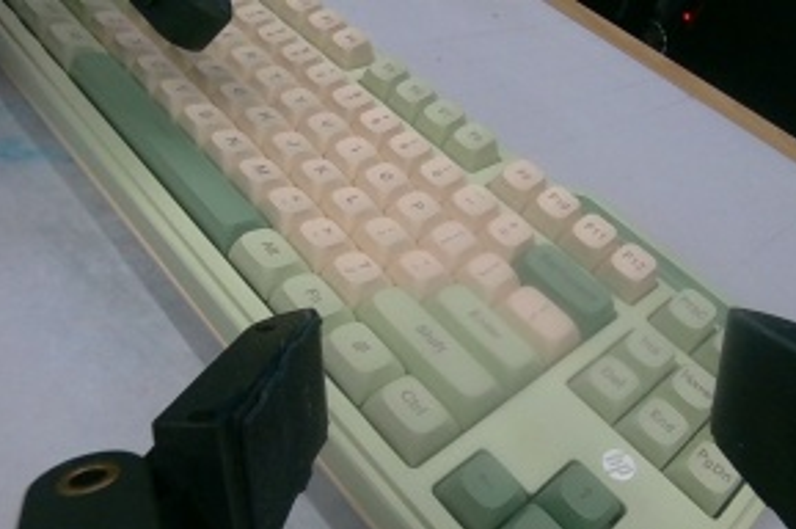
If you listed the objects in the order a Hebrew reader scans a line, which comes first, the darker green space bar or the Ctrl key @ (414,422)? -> the Ctrl key
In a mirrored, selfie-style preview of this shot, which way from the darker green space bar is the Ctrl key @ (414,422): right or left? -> left
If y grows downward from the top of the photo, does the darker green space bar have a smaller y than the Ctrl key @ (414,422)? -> yes
